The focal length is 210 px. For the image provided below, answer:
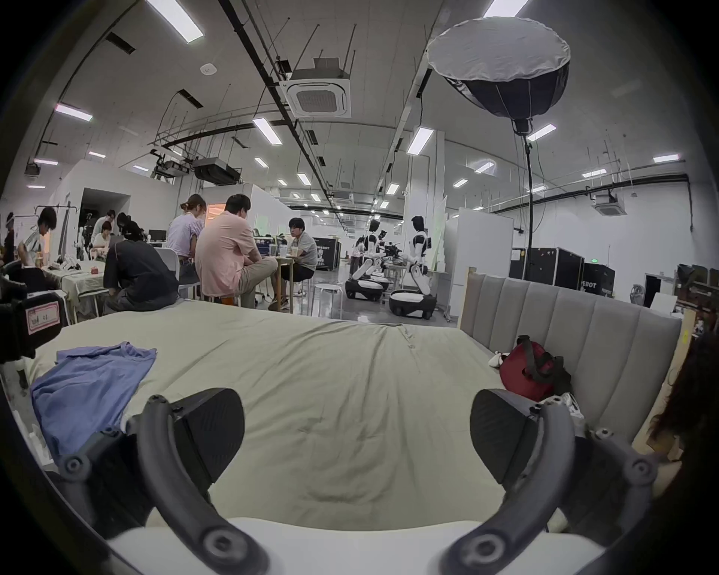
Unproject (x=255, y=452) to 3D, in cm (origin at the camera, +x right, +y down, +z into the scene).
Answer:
(-19.2, 30.3, 28.6)

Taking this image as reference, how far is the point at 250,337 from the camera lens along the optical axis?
75.1 centimetres

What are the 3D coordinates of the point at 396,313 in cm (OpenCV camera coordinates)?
(54.2, 37.4, 312.5)

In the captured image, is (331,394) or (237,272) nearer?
(331,394)

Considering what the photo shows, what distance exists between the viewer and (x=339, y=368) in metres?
0.645

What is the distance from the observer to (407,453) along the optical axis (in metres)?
0.334

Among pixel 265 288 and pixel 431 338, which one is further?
pixel 265 288

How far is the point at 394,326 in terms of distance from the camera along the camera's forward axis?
3.666 feet

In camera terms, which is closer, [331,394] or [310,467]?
[310,467]

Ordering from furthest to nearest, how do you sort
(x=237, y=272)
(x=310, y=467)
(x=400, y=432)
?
(x=237, y=272), (x=400, y=432), (x=310, y=467)

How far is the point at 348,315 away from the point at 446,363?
91.48 inches

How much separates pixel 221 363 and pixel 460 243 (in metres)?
3.305

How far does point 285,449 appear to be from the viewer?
0.312m

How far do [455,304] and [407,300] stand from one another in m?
0.828

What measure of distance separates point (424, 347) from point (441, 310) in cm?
266.5

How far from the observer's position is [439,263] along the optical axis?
121.88 inches

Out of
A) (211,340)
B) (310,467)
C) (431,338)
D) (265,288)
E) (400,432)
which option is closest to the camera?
(310,467)

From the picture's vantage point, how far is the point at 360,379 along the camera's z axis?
59.6cm

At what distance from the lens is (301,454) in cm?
30.7

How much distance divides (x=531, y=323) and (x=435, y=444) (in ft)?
1.640

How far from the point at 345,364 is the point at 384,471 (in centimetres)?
40.6

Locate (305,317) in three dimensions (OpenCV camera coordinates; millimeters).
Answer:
(-287, 158, 1106)

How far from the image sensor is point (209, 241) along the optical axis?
1.305 meters
